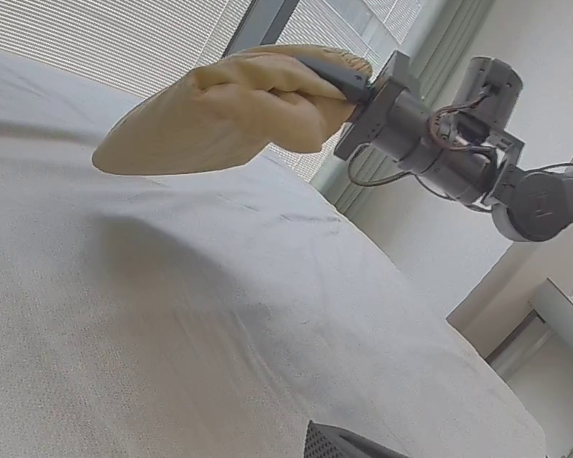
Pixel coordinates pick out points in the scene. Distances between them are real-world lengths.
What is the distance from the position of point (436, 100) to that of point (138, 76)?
1.561m

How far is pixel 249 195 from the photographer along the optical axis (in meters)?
0.876

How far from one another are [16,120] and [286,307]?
47.6 cm

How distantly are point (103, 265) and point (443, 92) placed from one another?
219.5 cm

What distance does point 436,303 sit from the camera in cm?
202.6

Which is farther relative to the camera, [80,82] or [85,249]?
[80,82]

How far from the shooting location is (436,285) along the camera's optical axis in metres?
2.049

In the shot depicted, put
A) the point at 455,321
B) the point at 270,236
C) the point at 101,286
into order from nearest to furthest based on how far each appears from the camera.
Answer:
1. the point at 101,286
2. the point at 270,236
3. the point at 455,321

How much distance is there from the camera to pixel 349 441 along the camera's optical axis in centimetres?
9.0

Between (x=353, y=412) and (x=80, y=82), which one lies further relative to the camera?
(x=80, y=82)

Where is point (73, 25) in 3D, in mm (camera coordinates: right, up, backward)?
(-622, 680, -996)

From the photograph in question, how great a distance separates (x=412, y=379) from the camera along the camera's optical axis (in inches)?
23.88

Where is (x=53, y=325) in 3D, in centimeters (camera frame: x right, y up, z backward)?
(-16.7, -7.4, -23.6)

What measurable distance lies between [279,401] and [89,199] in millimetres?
313

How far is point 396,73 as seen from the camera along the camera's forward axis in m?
0.342

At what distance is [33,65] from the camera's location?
2.619ft

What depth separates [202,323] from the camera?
1.215 feet

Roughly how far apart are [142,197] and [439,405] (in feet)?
1.864

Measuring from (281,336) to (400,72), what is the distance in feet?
0.998

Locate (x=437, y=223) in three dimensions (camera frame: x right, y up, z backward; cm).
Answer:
(79.3, 3.3, -207.4)

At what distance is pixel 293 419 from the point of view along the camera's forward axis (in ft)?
1.137

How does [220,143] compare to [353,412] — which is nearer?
[220,143]

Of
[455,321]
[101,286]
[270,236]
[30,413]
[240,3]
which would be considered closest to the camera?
[30,413]
